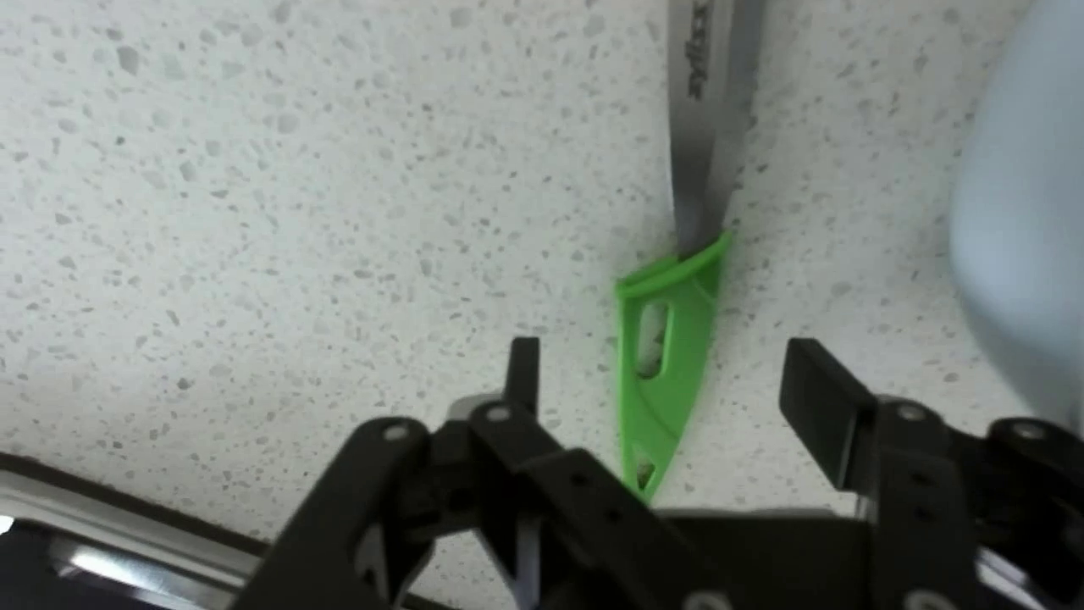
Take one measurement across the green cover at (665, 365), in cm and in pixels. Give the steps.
Actual size ≈ 2.6 cm
Opposite edges: (618, 358), (703, 371)
Apparent size = √((703 - 618)² + (371 - 358)²) = 86 px
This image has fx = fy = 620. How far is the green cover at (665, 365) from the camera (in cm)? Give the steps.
Depth = focal length · actual size / apparent size = 620 · 2.6 / 86 = 18.7 cm
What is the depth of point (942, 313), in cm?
17.9
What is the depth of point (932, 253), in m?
0.169
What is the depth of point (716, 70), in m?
0.142
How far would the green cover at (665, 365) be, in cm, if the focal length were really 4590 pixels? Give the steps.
Depth = focal length · actual size / apparent size = 4590 · 2.6 / 86 = 138.8 cm
